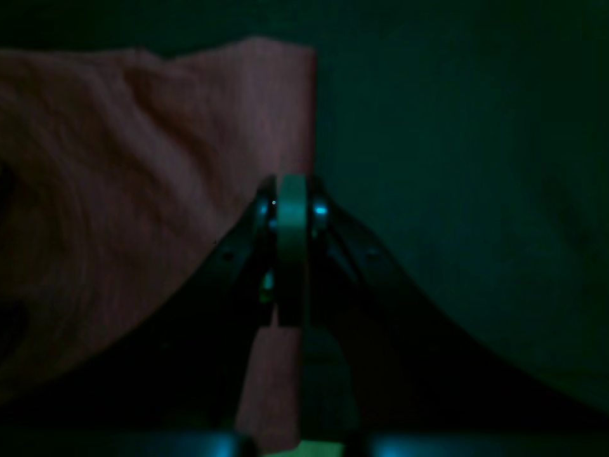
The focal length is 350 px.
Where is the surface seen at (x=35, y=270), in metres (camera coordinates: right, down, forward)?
(-0.149, 0.023, 0.189)

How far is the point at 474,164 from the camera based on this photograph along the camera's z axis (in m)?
0.18

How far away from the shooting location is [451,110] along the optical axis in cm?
17.8

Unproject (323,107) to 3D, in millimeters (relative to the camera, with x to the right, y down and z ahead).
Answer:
(10, -62, 179)

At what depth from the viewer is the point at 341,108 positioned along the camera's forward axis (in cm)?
17.9

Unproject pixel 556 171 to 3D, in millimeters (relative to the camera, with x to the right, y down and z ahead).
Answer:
(130, -29, 180)

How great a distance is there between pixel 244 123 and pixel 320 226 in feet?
0.36

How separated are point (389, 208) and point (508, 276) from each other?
73mm

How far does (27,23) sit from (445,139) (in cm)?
22.8

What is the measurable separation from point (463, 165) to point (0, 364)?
27.3cm

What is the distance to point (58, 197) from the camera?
18.6 centimetres

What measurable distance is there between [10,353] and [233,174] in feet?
0.53

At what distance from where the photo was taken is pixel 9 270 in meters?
0.19

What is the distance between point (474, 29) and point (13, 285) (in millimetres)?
279

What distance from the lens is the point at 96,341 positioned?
19.1 centimetres

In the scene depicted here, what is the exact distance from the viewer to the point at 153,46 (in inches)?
7.05

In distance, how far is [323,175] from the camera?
0.18 m

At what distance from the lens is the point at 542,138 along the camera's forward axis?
0.18m
